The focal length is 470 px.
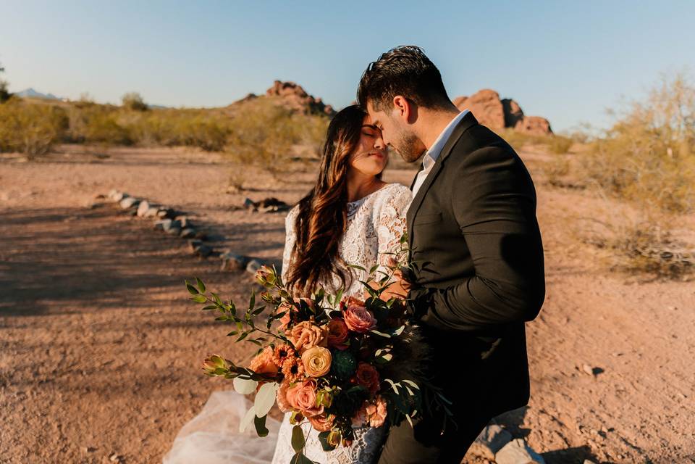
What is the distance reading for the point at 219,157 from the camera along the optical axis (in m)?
20.3

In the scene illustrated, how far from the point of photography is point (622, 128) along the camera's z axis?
1077 centimetres

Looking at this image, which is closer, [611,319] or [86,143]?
[611,319]

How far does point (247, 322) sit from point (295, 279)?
82cm

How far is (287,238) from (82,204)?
891 centimetres

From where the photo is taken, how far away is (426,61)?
1.58m

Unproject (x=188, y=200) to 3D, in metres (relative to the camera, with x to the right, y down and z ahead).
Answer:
(-3.67, -0.73, 10.83)

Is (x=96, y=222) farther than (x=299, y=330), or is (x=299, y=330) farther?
(x=96, y=222)

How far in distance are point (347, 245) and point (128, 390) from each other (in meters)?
2.78

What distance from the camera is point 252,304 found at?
140 cm

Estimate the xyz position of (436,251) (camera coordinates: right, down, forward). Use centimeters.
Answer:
(28, 6, 148)

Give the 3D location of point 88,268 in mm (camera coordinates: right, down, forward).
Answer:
(-3507, 495, 6352)

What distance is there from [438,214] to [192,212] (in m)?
8.96

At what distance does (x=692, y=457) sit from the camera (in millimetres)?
3279

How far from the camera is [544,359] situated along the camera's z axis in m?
4.64

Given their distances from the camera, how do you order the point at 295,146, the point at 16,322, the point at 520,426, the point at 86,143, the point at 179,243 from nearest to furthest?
1. the point at 520,426
2. the point at 16,322
3. the point at 179,243
4. the point at 86,143
5. the point at 295,146

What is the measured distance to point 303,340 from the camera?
4.33ft

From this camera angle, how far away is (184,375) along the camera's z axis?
13.6 feet

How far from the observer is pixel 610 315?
18.9 ft

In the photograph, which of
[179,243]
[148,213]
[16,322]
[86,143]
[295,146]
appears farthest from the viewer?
[295,146]

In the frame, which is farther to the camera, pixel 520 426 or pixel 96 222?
pixel 96 222

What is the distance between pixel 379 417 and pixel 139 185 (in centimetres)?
1231

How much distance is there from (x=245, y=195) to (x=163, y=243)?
4.60m
